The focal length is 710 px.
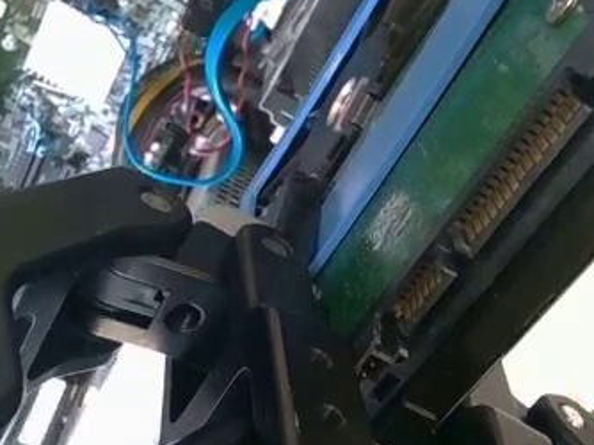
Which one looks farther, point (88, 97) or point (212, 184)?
point (88, 97)

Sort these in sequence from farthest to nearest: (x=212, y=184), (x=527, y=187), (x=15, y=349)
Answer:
(x=212, y=184)
(x=527, y=187)
(x=15, y=349)

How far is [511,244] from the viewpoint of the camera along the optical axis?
96 mm

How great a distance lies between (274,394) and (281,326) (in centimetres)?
1.3

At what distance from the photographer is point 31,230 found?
0.299ft

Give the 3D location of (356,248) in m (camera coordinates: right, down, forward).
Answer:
(0.011, 0.005, 0.124)

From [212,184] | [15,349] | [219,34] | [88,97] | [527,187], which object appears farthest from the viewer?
[88,97]

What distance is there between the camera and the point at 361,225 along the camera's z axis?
0.417ft

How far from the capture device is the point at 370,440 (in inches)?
3.19

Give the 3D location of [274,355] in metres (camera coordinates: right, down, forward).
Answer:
(-0.003, 0.017, 0.087)

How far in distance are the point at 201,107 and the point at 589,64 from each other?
288 millimetres

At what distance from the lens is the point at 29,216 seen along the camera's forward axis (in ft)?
0.307

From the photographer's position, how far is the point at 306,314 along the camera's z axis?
0.327ft

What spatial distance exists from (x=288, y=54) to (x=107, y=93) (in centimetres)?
17.5

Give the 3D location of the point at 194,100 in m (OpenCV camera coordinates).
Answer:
(-0.050, -0.060, 0.356)

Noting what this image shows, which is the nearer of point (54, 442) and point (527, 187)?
point (527, 187)

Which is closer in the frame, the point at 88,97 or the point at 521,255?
the point at 521,255

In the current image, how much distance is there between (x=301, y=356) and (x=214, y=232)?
0.036 meters

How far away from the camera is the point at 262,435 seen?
0.261ft

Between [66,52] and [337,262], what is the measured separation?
304 mm

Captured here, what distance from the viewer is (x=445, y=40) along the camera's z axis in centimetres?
12.4

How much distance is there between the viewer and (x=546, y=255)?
0.308 ft
